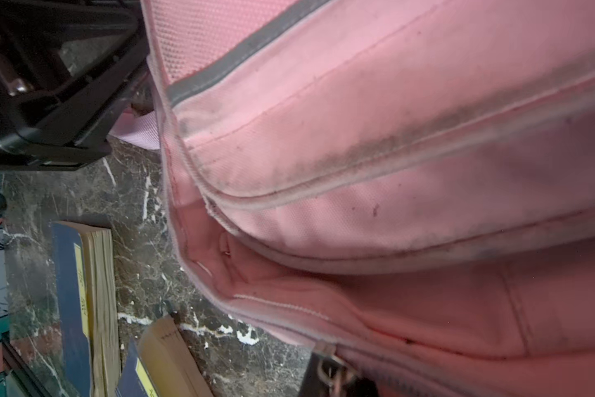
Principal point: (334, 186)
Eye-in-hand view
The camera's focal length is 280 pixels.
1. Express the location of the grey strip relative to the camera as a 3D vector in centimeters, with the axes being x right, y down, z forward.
-4.0, -4.5, 9.8
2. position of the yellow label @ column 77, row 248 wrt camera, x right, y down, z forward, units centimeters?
-26.1, 4.4, 28.2
